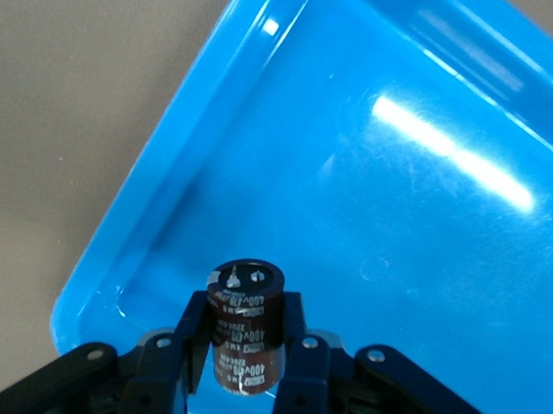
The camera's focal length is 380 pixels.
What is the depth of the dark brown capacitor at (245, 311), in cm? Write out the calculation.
Actual size ≈ 5.0 cm
Edge pixels: (245, 259), (247, 394)
Size in the image = √((247 - 245)² + (394 - 259)²) = 135 px
Depth = focal length · actual size / size in the image = 380 · 5.0 / 135 = 14.1 cm
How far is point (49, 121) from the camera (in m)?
0.194
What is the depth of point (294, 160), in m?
0.195
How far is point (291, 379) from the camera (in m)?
0.093
